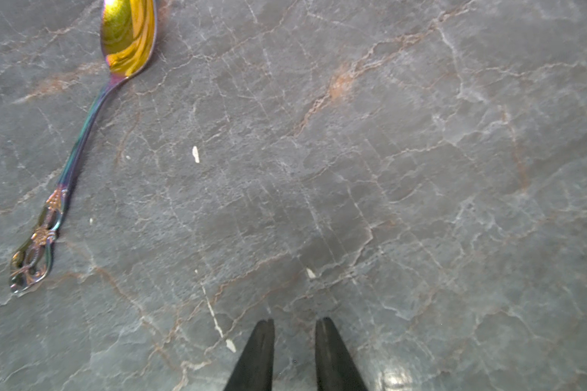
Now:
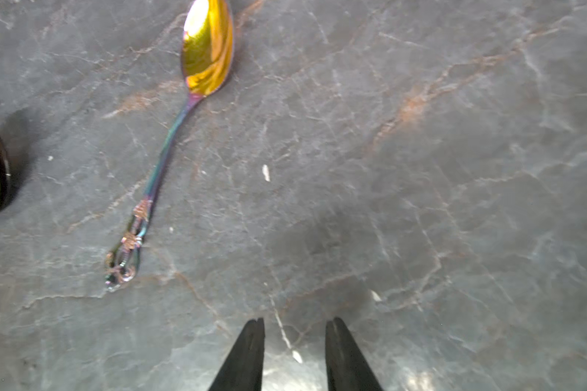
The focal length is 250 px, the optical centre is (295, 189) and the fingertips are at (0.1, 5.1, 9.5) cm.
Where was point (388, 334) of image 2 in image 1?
[324, 311]
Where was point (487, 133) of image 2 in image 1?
[411, 106]
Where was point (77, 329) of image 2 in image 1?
out of view
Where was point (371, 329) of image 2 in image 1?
[307, 308]
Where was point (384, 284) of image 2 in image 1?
[318, 260]
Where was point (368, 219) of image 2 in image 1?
[301, 195]
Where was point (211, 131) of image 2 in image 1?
[136, 113]
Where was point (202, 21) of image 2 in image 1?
out of view
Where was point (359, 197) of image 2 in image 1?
[292, 174]
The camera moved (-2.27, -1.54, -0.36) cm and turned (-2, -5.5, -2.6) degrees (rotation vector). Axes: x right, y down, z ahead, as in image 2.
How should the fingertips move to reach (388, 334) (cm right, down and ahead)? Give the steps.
Same point in image 1: (324, 311)
Lens distortion: small
With the camera's turn undone = (324, 311) rotated by (2, 5.5, 2.6) degrees = (343, 304)
Disparity in x = 343 - 388 = -45 px
Pixels from centre = 343 - 295 = 48 px
Depth = (focal length × move right - pixels from centre × move ahead) / disparity = (250 × (-2.27) - 48 × (-0.36)) / (-45) = (-567.5 - (-17.28)) / (-45) = -550.22 / (-45) = 12.2 cm
Right of the camera ≈ 4.6 cm
Down from the camera ≈ 6.6 cm
Offset = (right, down, depth) - fingertips = (4.6, 6.6, 12.2) - (0.1, 5.1, 9.5) = (4.5, 1.5, 2.7) cm
Between the fingers? no
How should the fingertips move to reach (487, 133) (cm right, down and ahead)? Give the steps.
Same point in image 1: (411, 106)
Lens distortion: small
With the camera's turn undone = (411, 106) rotated by (2, 5.5, 2.6) degrees = (448, 98)
Disparity in x = 448 - 487 = -39 px
Pixels from centre = 448 - 295 = 153 px
Depth = (focal length × move right - pixels from centre × move ahead) / disparity = (250 × (-2.27) - 153 × (-0.36)) / (-39) = (-567.5 - (-55.08)) / (-39) = -512.42 / (-39) = 13.1 cm
Right of the camera ≈ 10.1 cm
Down from the camera ≈ -2.7 cm
Offset = (right, down, depth) - fingertips = (10.1, -2.7, 13.1) - (0.1, 5.1, 9.5) = (10.0, -7.8, 3.6) cm
Between the fingers? no
